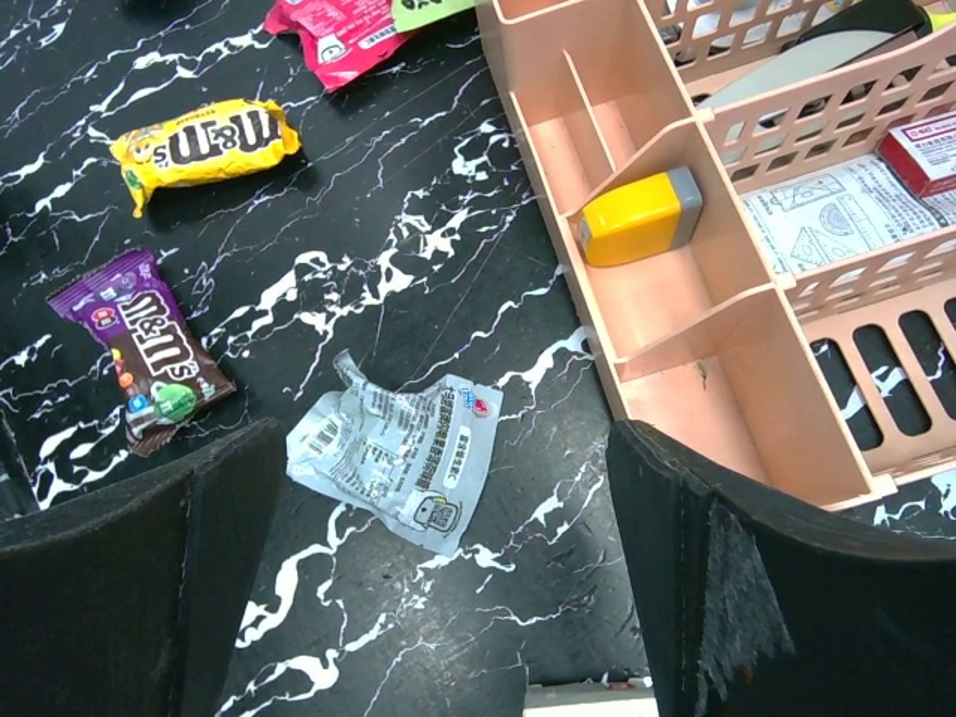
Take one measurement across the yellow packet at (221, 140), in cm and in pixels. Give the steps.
Actual size ≈ 10.4 cm
Opposite edges: (124, 178), (285, 117)
Size in pixels = sqrt((285 - 124)^2 + (178 - 117)^2) = 172 px
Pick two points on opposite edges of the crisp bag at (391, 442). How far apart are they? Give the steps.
Actual size ≈ 9.5 cm
Opposite edges: (310, 411), (484, 478)
Size in pixels = sqrt((484 - 310)^2 + (478 - 411)^2) = 186 px
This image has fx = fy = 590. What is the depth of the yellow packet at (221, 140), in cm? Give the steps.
Depth = focal length * actual size / size in pixels = 590 * 10.4 / 172 = 35.7 cm
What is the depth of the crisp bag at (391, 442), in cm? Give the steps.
Depth = focal length * actual size / size in pixels = 590 * 9.5 / 186 = 30.1 cm
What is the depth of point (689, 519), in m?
0.10
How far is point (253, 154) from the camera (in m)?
0.36
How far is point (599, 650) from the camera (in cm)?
27.4
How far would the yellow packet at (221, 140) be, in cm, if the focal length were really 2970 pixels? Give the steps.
Depth = focal length * actual size / size in pixels = 2970 * 10.4 / 172 = 179.6 cm
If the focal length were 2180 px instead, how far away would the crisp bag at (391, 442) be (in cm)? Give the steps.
Depth = focal length * actual size / size in pixels = 2180 * 9.5 / 186 = 111.3 cm
